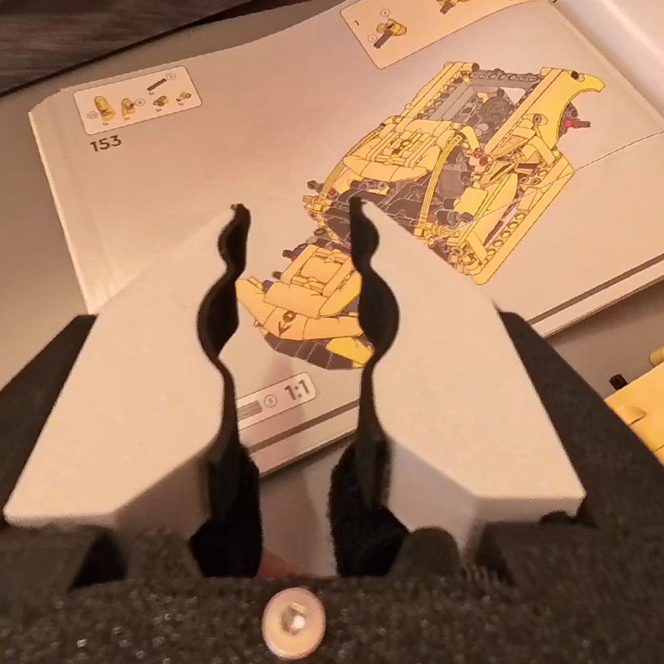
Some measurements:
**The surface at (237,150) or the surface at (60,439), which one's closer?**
The surface at (60,439).

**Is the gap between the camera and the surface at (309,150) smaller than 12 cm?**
Nope.

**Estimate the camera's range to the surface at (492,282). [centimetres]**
21.2 cm.

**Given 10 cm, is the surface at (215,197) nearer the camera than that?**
Nope.

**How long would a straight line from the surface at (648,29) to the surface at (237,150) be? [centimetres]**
20.5 cm.

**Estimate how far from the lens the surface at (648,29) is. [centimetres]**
24.1 cm.

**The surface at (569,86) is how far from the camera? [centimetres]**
22.7 cm.

